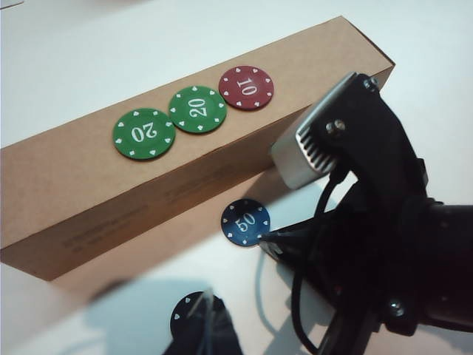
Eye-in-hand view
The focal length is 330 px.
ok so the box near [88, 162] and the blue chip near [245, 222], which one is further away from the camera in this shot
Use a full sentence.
In terms of distance to the camera, between the box near [88, 162] and the blue chip near [245, 222] the larger belongs to the blue chip.
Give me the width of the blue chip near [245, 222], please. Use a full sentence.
The estimated width of the blue chip near [245, 222] is 3.9 centimetres.
